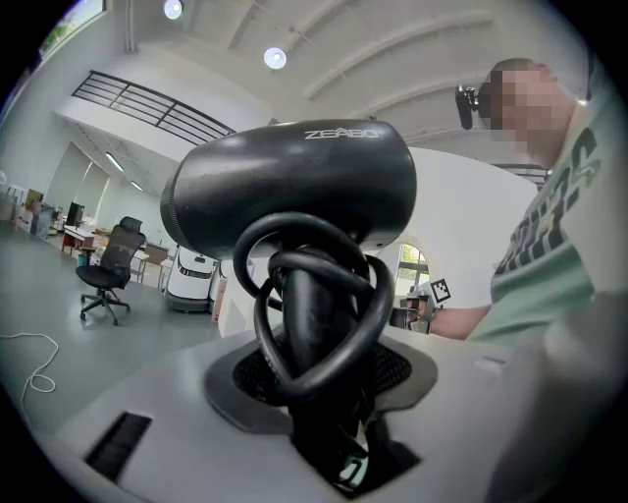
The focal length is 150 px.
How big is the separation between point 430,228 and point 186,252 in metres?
2.823

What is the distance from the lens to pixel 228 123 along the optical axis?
8.345 feet

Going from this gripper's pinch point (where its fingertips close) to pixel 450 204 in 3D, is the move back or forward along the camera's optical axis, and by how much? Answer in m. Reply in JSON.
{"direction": "forward", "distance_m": 0.697}

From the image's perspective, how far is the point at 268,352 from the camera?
67 mm

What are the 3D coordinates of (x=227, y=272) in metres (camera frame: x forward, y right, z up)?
(2.183, -1.440, -0.370)

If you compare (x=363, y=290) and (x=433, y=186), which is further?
(x=433, y=186)

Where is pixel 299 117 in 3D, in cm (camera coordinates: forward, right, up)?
(355.2, -48.5, 396.2)

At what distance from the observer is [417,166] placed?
1056 millimetres

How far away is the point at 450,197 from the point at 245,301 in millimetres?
1875

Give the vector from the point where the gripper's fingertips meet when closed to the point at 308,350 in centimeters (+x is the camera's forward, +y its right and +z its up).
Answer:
(-3.9, -1.2, -0.1)

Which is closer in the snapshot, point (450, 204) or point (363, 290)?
point (363, 290)

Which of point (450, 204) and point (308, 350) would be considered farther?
point (450, 204)

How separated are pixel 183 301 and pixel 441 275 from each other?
2.922 m

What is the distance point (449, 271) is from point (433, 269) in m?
0.104

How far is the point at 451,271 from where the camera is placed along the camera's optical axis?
70.8cm

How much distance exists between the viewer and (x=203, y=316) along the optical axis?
1.843 meters

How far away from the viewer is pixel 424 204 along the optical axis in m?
0.942

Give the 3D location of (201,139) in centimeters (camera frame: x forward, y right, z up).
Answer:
(227.3, -245.5, 236.3)

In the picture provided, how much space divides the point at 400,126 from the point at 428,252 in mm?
4789

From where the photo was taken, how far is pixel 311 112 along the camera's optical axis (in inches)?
145.77

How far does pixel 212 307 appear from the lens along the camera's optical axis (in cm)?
200.6

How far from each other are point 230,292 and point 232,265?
68.3 cm

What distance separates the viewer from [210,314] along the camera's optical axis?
1.987 metres

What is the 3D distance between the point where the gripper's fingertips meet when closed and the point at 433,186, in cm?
133.2
